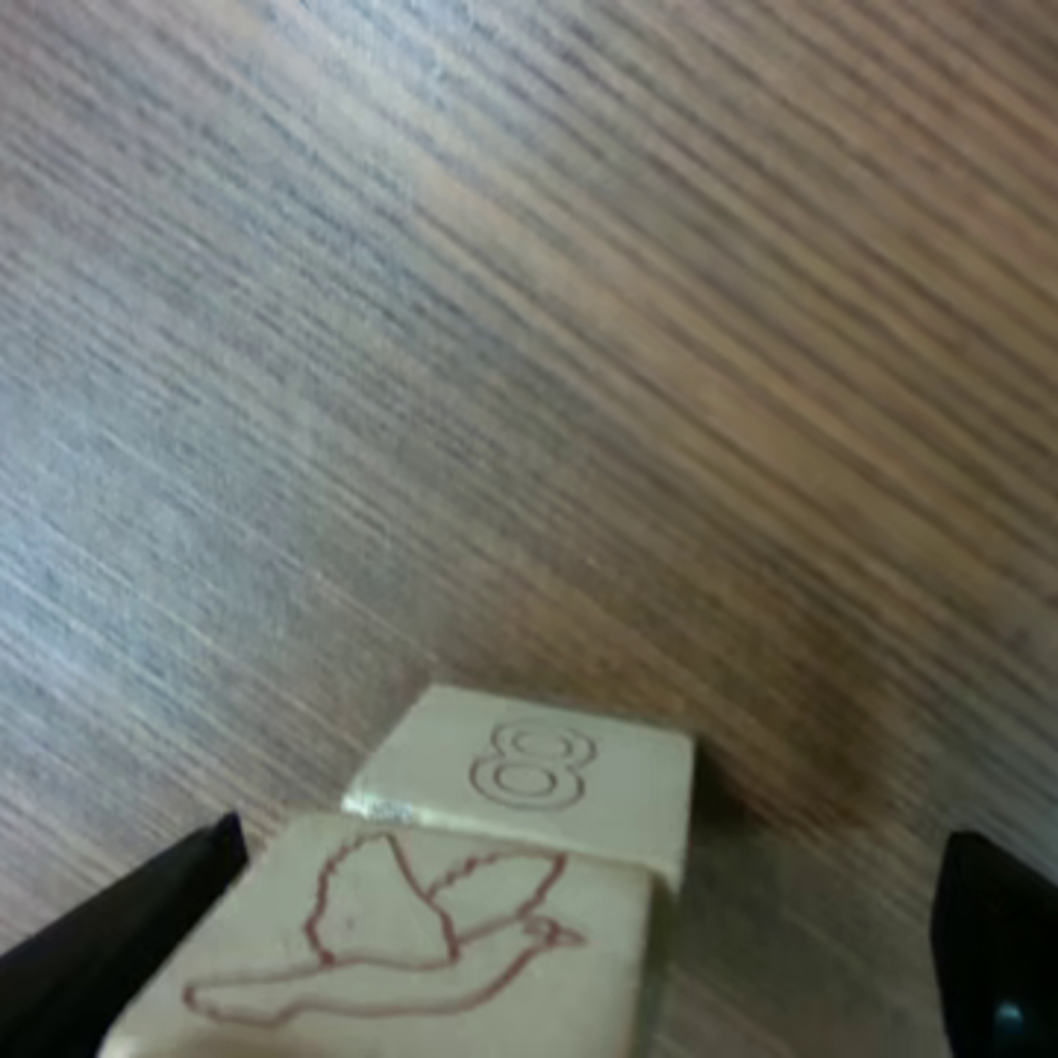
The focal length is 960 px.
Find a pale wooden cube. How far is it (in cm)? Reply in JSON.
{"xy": [492, 765], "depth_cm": 9.5}
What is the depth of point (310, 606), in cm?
11.3
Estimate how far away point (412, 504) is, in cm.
10.8
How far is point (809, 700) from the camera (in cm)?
10.7
